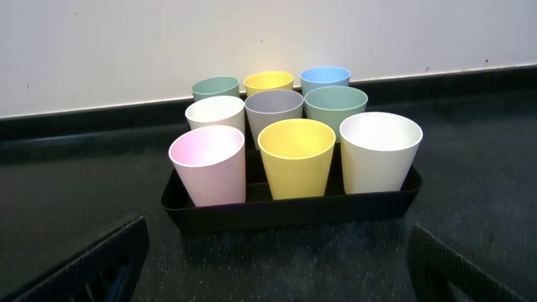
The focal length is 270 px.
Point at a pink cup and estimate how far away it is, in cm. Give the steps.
Position in the image: (205, 153)
Endpoints: (205, 126), (210, 205)
Size in the image = √((210 − 205)² + (205 − 126)²) = 79 px
Real size ≈ 10.0 cm
Distance = focal length × real size ÷ size in the image = 270 × 10.0 ÷ 79 = 34.2 cm
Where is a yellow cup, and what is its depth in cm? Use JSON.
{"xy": [297, 139], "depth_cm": 36.5}
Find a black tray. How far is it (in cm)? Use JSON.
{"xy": [338, 206], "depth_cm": 31.2}
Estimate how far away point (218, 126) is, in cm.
34.3
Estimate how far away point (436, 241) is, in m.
0.076
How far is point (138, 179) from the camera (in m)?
0.445
